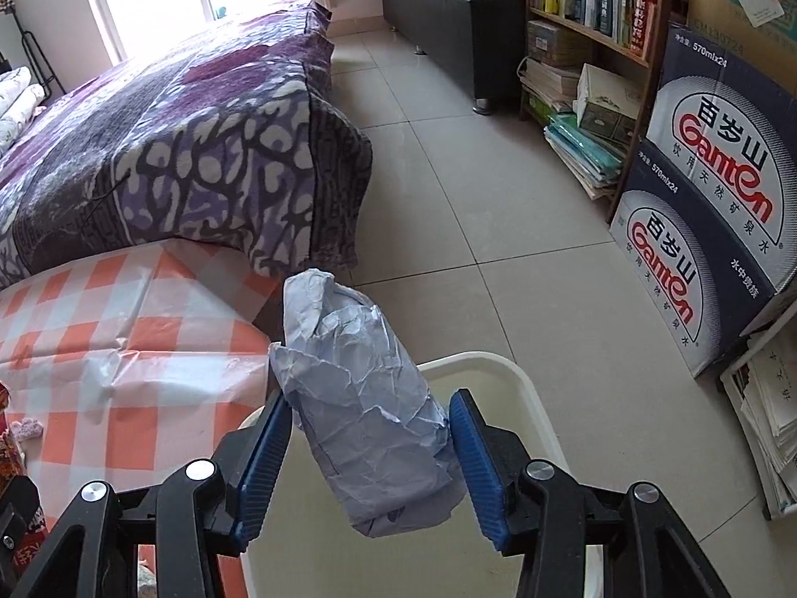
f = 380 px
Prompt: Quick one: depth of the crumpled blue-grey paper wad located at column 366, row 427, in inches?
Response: Its depth is about 4.0 inches.

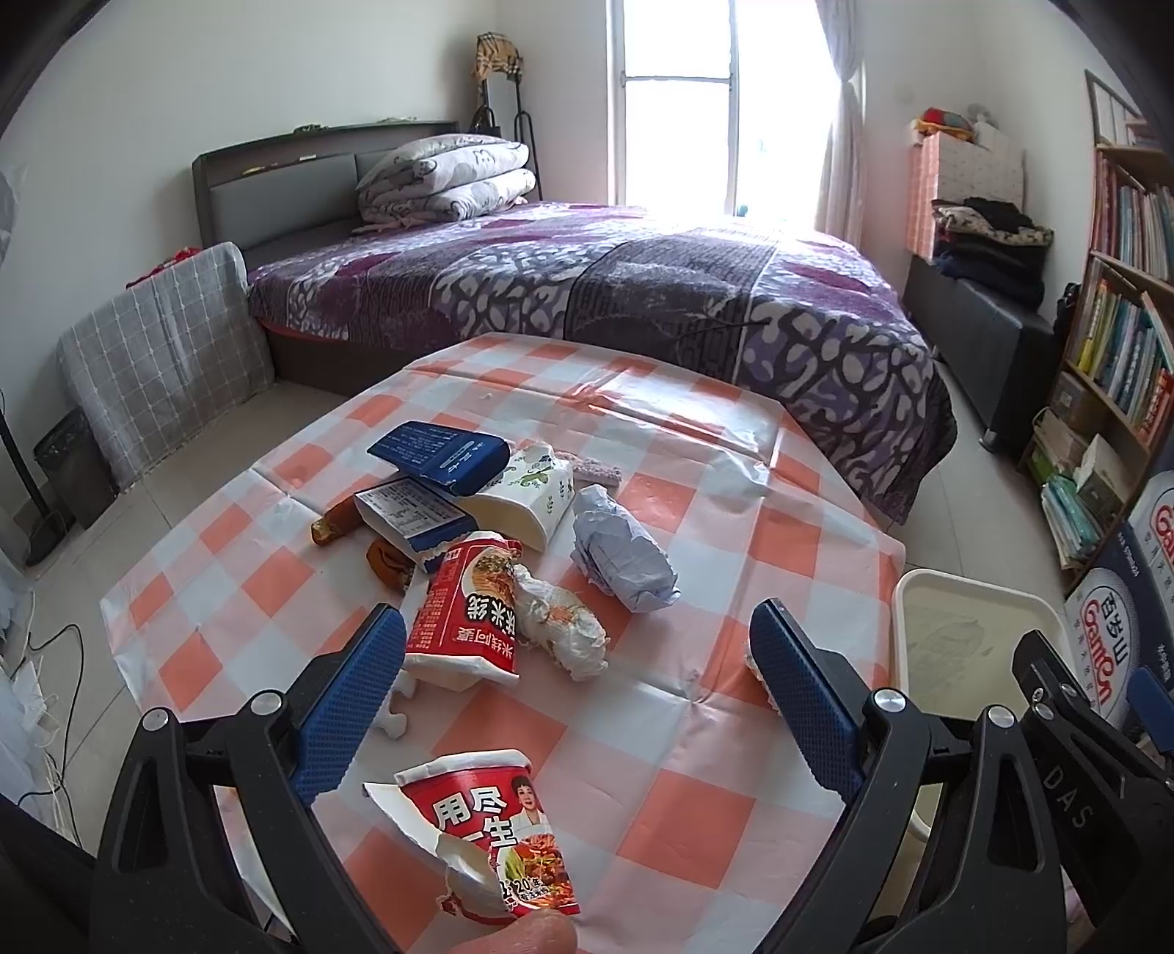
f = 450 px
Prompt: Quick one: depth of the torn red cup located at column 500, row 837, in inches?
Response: Its depth is about 5.4 inches.

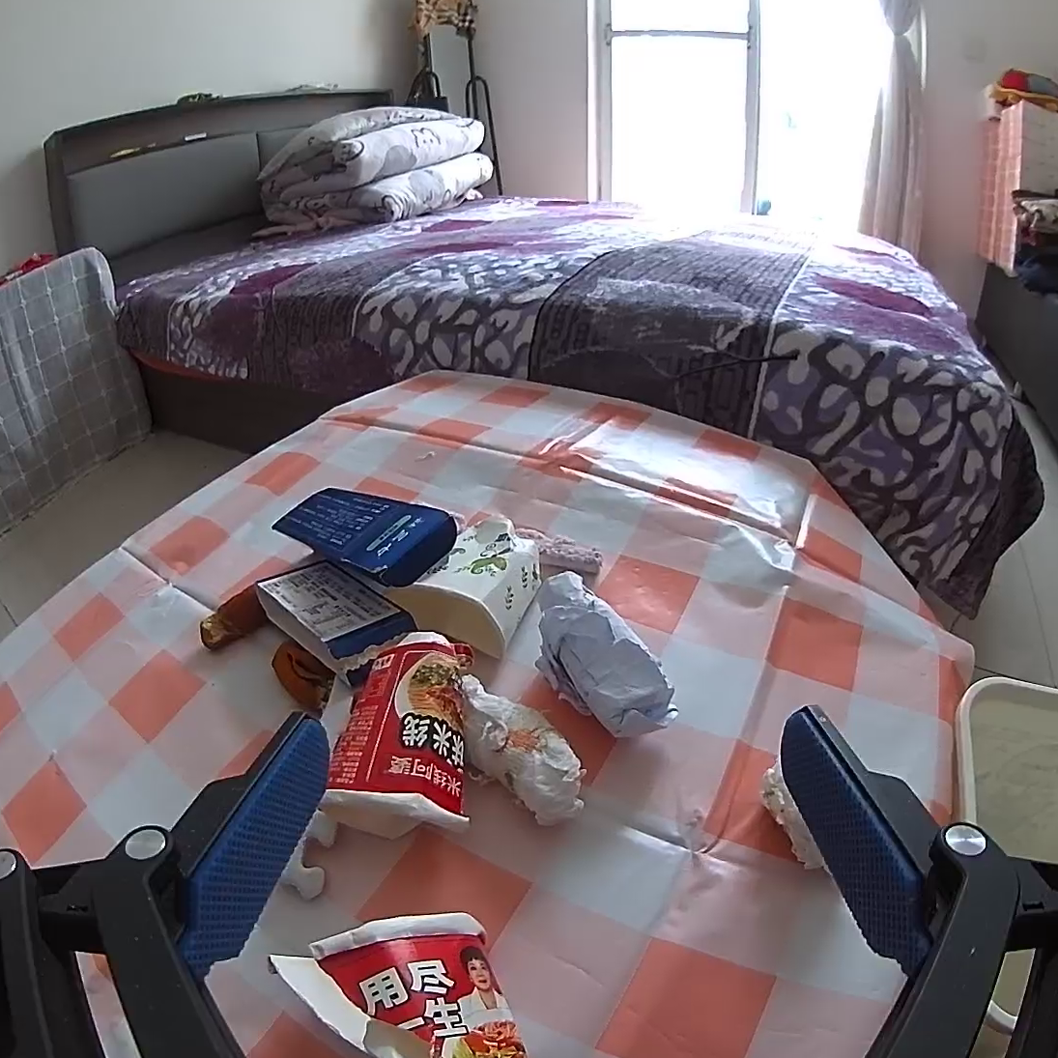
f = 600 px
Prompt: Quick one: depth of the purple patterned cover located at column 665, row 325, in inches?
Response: Its depth is about 23.3 inches.

